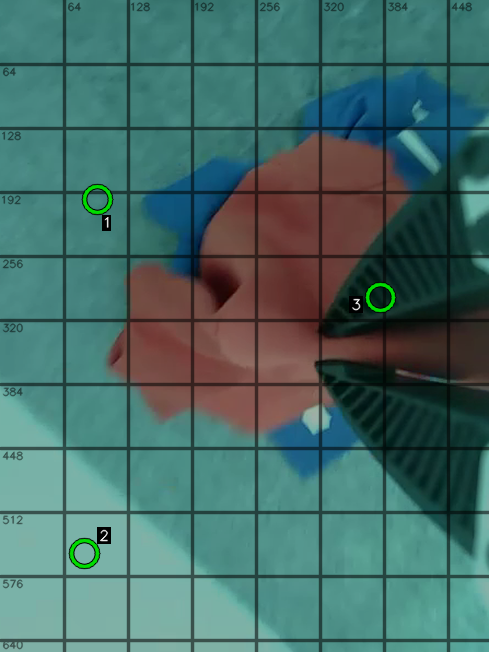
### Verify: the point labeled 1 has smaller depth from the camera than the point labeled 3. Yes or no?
No

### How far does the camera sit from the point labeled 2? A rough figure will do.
14 inches

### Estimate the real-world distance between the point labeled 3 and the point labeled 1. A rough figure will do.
10 inches

